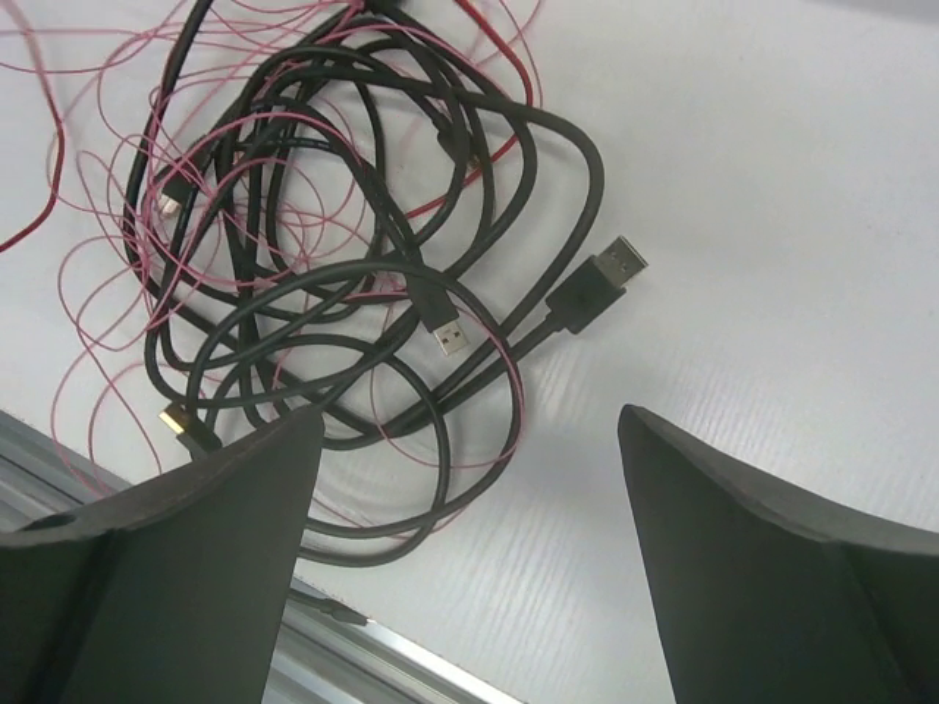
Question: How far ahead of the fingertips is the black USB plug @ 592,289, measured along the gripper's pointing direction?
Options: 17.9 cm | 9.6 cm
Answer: 9.6 cm

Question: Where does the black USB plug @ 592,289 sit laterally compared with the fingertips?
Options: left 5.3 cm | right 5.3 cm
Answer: right 5.3 cm

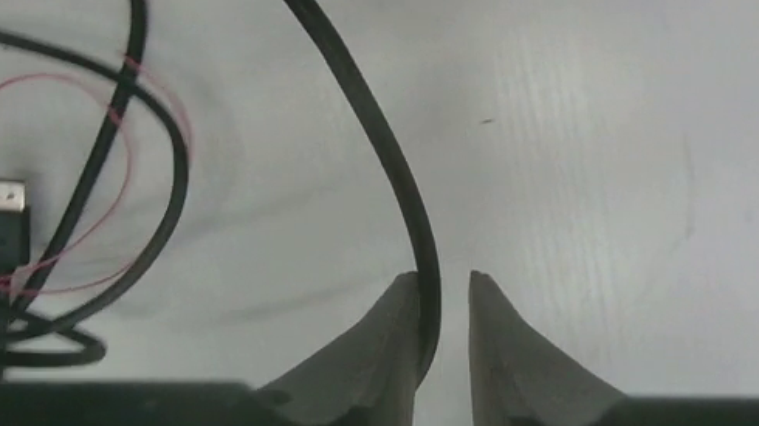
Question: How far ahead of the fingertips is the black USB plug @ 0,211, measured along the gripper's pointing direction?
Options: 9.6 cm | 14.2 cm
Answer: 9.6 cm

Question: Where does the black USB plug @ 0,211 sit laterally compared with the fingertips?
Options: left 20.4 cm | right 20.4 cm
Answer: left 20.4 cm

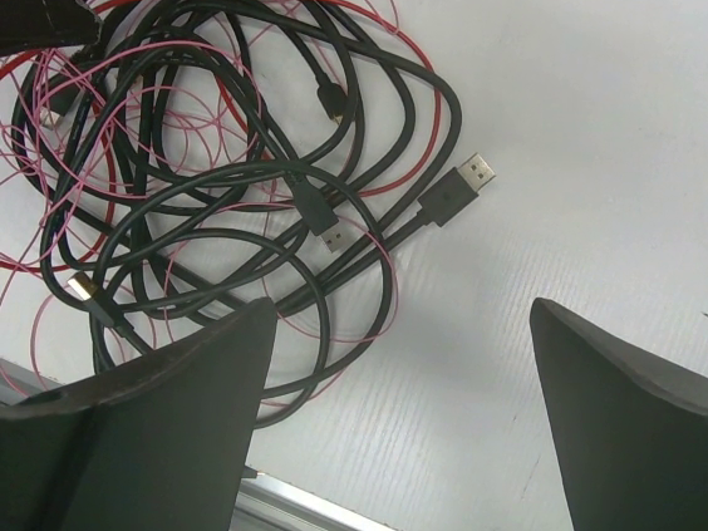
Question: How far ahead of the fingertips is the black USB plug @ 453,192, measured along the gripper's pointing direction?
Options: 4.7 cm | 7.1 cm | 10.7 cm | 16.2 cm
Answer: 10.7 cm

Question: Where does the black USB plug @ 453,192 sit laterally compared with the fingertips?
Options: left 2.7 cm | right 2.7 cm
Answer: right 2.7 cm

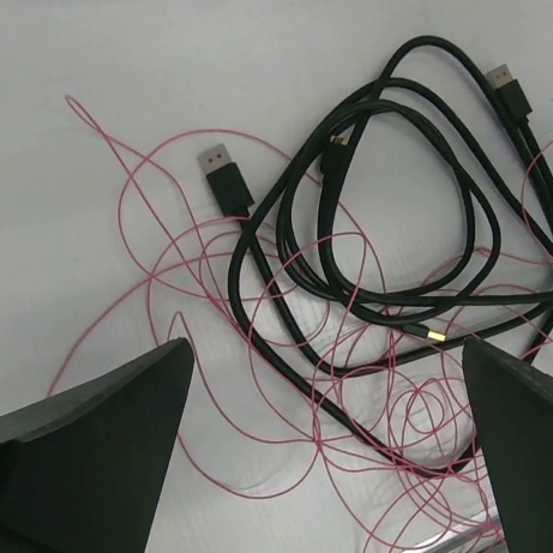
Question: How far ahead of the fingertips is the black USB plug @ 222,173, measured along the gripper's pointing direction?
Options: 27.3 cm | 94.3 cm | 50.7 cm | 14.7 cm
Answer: 14.7 cm

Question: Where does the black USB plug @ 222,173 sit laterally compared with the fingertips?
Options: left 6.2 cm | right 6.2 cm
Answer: left 6.2 cm

